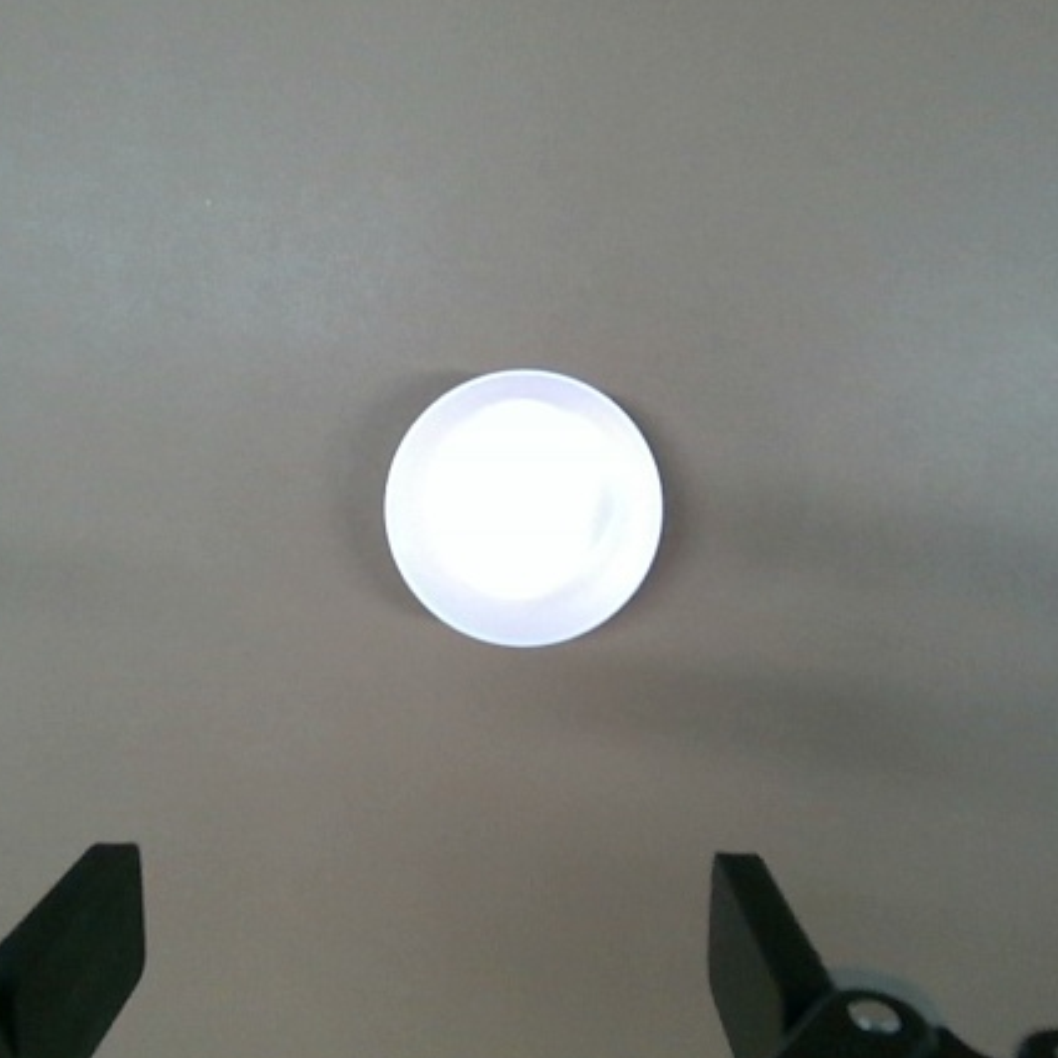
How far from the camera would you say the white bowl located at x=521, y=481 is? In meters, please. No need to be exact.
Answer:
Looks like 0.45 m.
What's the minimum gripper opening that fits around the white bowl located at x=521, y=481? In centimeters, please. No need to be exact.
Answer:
That'd be about 12 cm.
